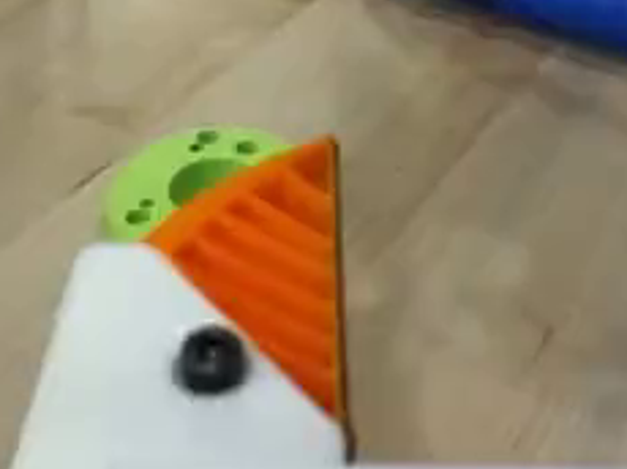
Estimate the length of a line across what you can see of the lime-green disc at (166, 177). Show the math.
Actual span ≈ 7.6 cm
Edges: (103, 216), (248, 128)
Apparent span = √((248 - 103)² + (216 - 128)²) = 170 px
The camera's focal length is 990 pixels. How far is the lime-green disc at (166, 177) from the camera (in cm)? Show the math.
Depth = focal length × actual span / apparent span = 990 × 7.6 / 170 = 44.3 cm
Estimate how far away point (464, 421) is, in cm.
34.6
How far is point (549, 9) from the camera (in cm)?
52.8
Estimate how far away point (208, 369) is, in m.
0.129
